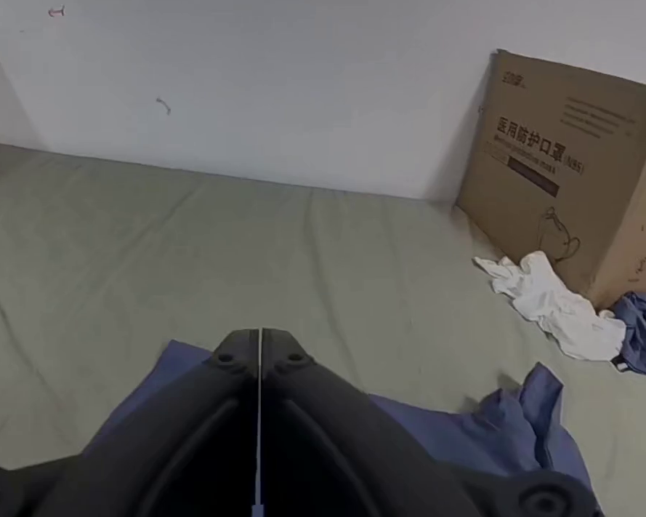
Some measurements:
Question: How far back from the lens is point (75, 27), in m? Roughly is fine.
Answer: approx. 0.81m

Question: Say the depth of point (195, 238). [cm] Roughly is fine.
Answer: approx. 77cm

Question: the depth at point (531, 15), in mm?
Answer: approx. 1031mm

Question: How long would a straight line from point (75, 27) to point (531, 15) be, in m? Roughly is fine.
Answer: approx. 1.34m

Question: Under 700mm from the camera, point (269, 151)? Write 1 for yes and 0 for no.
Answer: 0

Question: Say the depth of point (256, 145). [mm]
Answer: approx. 1093mm

